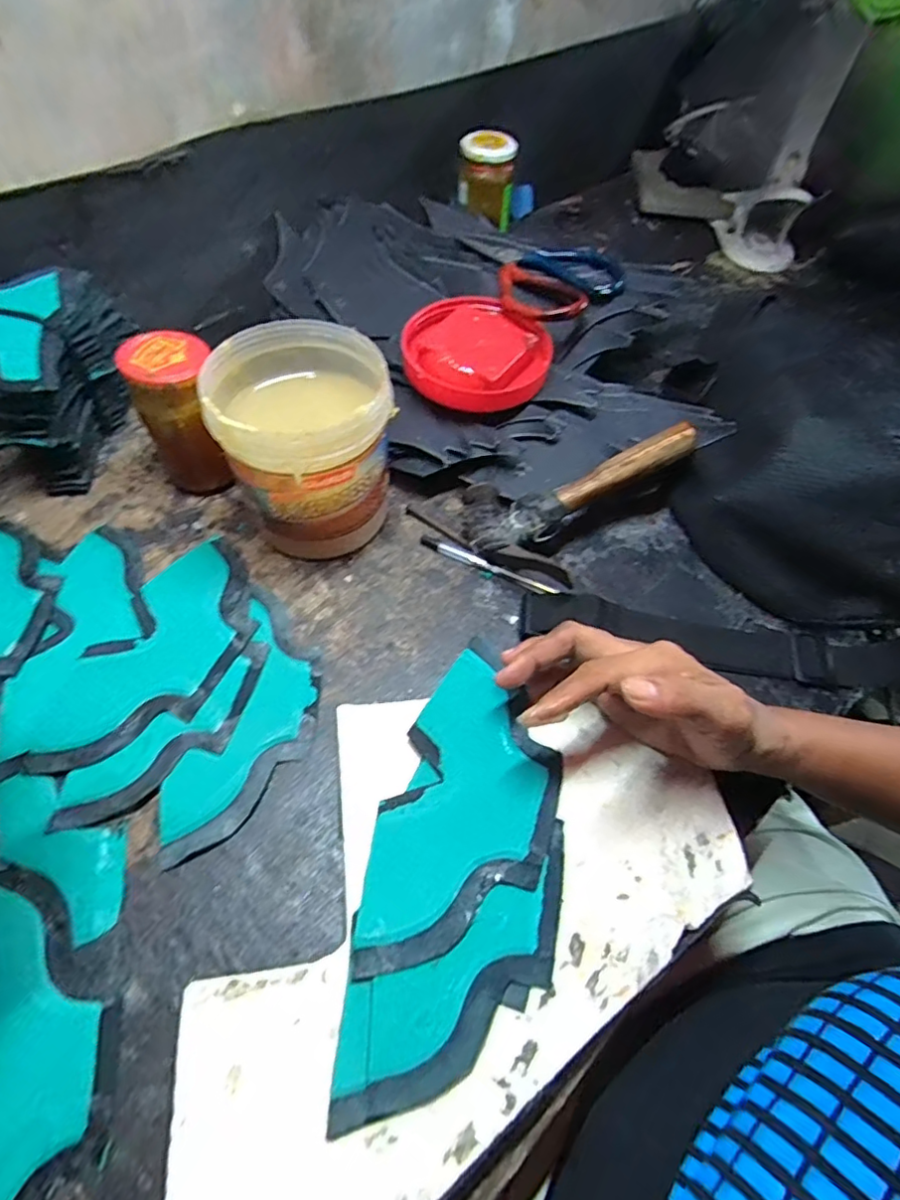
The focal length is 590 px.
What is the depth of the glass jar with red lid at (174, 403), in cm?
45.3
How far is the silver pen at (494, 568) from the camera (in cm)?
45.8
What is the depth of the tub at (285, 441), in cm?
43.1
